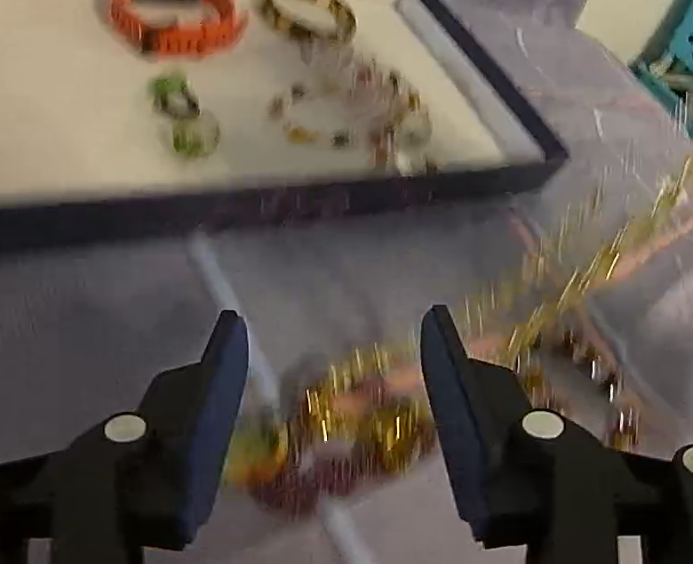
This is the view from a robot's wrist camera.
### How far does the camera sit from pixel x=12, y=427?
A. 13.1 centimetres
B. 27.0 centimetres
A. 13.1 centimetres

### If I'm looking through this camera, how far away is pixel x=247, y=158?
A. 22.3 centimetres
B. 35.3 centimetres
A. 22.3 centimetres

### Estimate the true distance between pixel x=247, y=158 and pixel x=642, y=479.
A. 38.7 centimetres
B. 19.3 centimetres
B. 19.3 centimetres

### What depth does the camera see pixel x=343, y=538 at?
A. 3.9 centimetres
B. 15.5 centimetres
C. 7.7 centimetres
B. 15.5 centimetres

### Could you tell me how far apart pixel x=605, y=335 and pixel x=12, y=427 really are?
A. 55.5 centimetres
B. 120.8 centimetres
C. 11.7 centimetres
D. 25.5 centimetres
D. 25.5 centimetres

